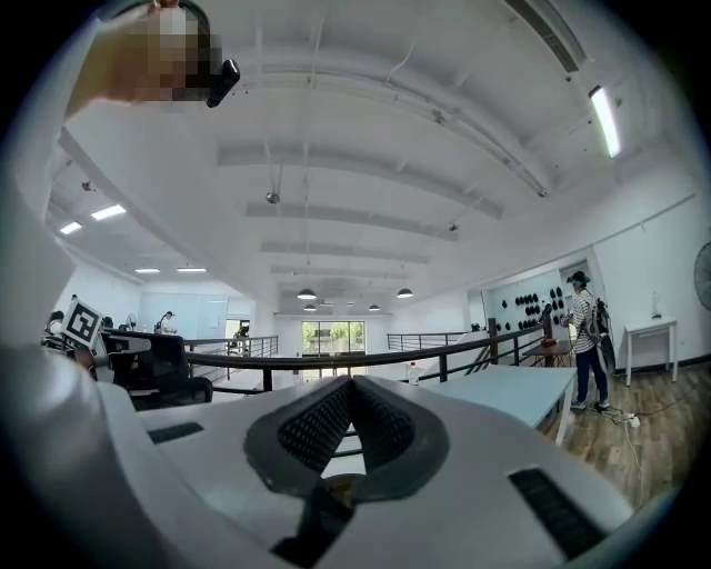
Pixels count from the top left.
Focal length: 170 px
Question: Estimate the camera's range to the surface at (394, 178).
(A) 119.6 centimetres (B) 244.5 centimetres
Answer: B

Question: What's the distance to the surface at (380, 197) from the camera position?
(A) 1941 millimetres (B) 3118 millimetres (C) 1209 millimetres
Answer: B

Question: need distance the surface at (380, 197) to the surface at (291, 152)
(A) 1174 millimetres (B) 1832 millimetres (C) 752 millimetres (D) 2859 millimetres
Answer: B

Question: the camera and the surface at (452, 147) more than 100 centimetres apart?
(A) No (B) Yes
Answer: B

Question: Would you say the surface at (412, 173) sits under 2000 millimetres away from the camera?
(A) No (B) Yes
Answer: A

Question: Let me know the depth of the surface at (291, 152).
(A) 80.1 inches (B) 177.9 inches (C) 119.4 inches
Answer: A

